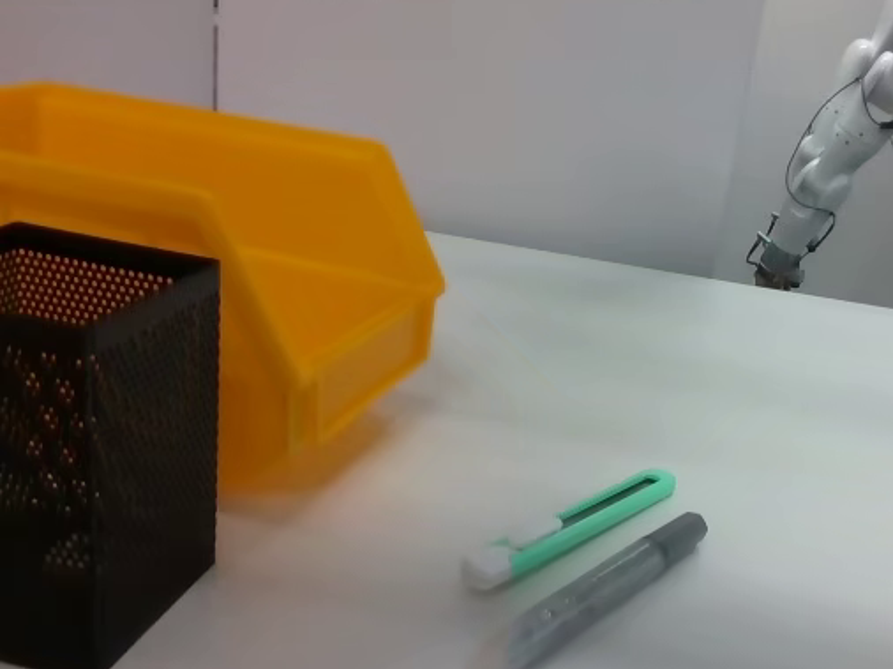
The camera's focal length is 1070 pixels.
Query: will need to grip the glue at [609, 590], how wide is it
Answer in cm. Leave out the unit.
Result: 1.6
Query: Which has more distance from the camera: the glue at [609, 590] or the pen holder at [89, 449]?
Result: glue
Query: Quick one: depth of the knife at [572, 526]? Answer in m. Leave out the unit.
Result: 0.402
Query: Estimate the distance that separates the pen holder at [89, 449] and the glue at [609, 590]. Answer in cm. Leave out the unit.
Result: 17.3
